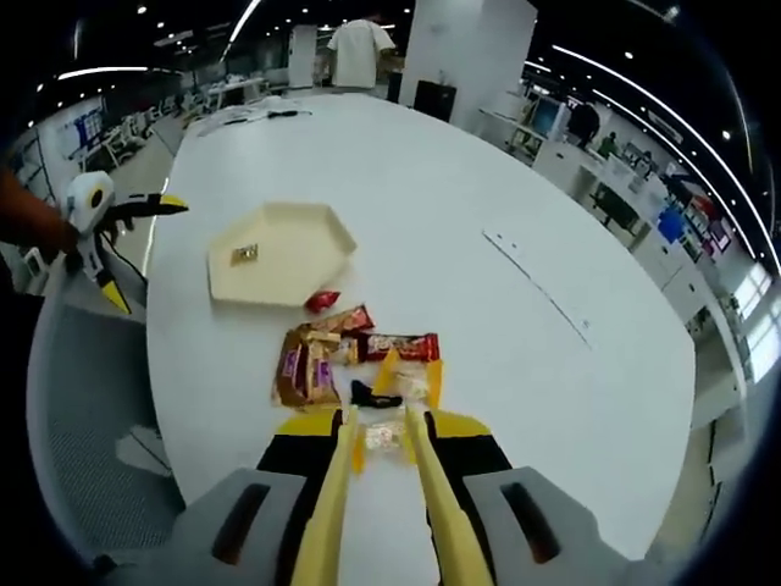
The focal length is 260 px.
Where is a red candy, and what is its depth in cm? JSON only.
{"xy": [320, 299], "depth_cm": 29.3}
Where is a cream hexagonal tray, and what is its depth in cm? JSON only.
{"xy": [293, 245], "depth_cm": 36.2}
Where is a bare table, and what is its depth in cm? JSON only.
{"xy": [488, 183], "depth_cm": 61.1}
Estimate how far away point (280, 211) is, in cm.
38.3
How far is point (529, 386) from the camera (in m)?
0.27
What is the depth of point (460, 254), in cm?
40.5
